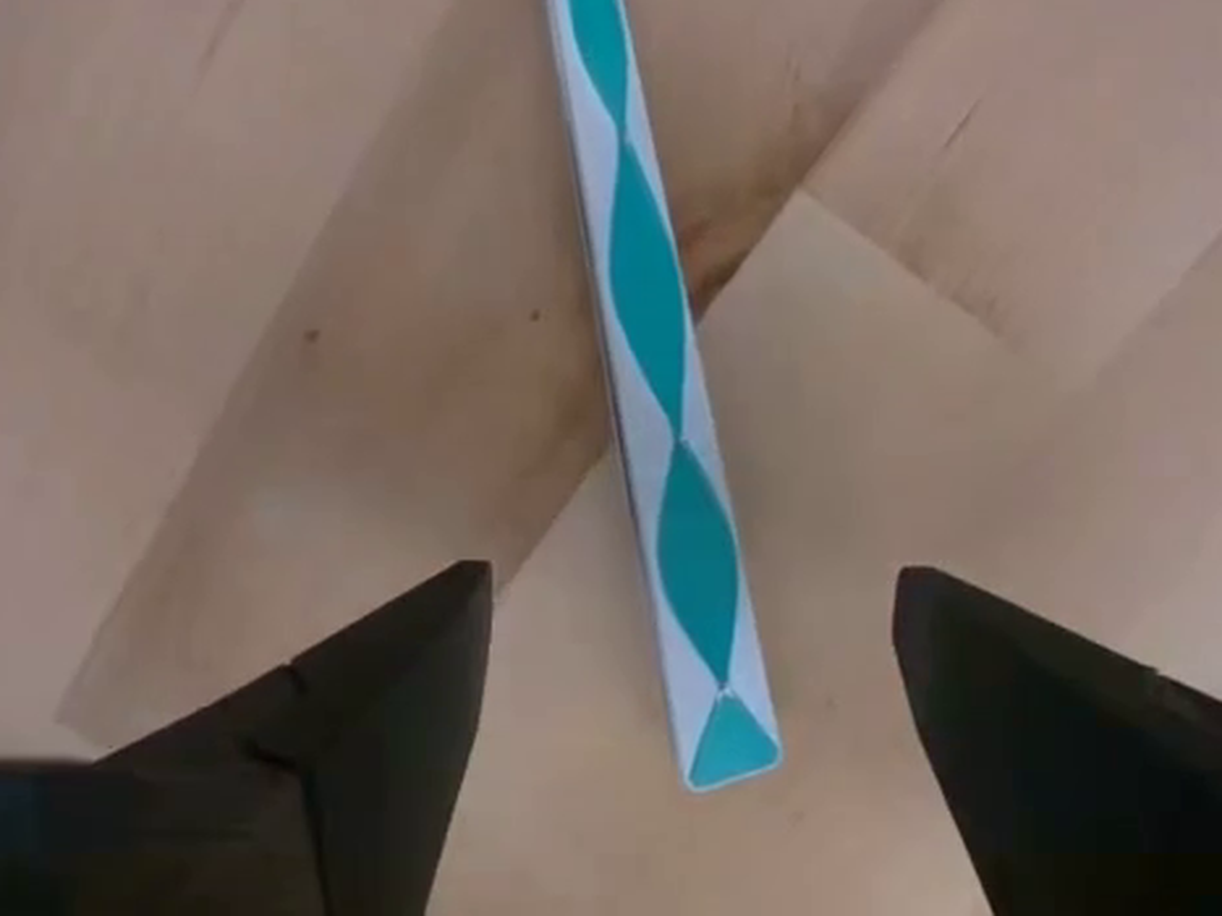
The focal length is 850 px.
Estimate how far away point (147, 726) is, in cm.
13.2
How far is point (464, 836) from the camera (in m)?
0.14
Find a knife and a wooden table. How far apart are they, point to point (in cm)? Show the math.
Knife: at (655, 391), depth ≈ 10.4 cm
Wooden table: at (111, 263), depth ≈ 11.0 cm
Offset across the image ≈ 7.3 cm
Depth offset = 11.0 - 10.4 = 0.6 cm
Total distance = sqrt(offset across the image^2 + depth offset^2) = sqrt(7.3^2 + 0.6^2) = 7.3 cm
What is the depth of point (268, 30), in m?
0.10
